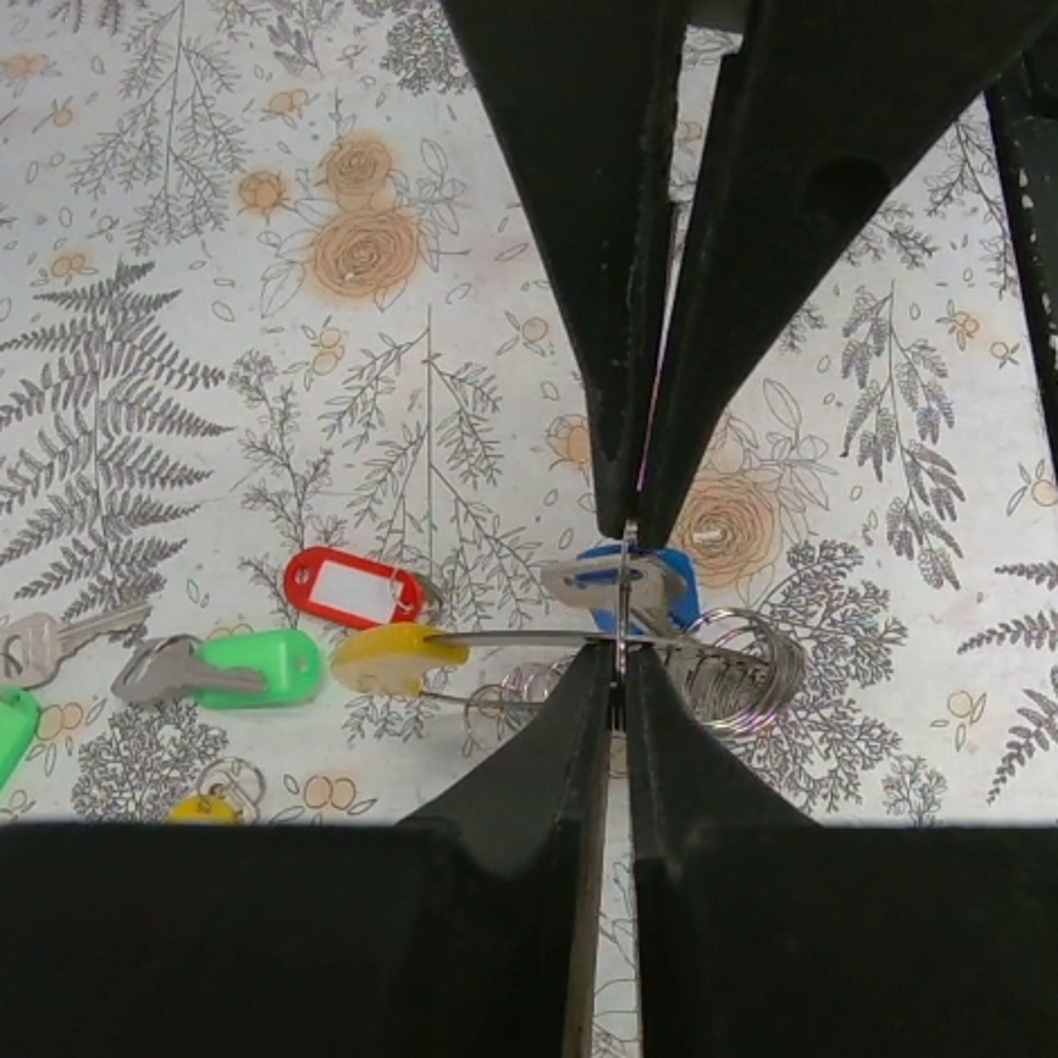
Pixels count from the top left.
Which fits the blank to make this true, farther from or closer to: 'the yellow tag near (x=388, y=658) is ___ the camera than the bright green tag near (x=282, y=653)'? closer to
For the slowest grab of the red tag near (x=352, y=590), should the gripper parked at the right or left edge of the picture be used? right
